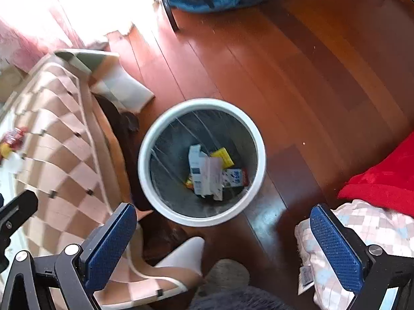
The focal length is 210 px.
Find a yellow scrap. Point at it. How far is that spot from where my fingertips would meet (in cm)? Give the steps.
Where the fingertips would meet: pixel (224, 203), depth ~ 12.9 cm
Yellow scrap: pixel (223, 156), depth ~ 58.1 cm
Ahead = object depth - fingertip depth = 58.1 - 12.9 = 45.2 cm
Right of the fingertips ~ 0.0 cm
Down from the fingertips ~ -0.7 cm
Distance = sqrt(ahead**2 + right**2 + down**2) = sqrt(45.2**2 + 0.0**2 + (-0.7)**2) = 45.2 cm
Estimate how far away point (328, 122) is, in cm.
64.2
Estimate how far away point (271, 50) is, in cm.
75.1
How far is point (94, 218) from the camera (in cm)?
28.7
